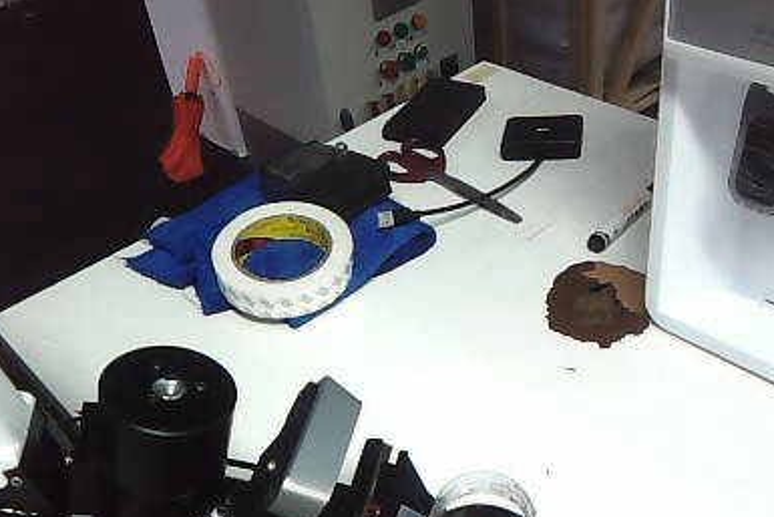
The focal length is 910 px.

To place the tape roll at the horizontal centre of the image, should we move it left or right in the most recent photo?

right

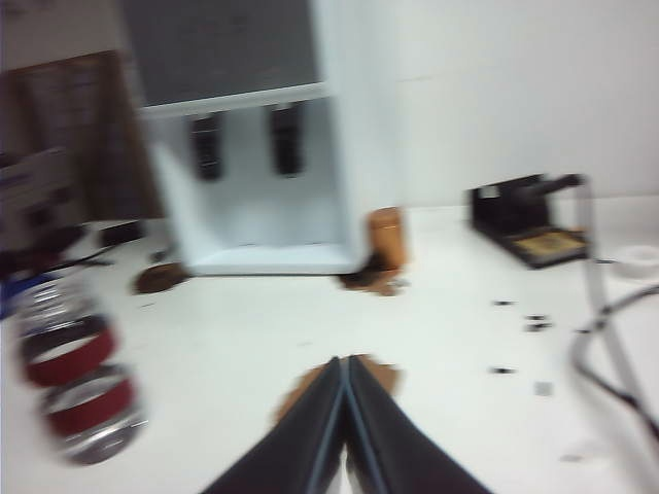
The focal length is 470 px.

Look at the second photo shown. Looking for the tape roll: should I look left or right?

right

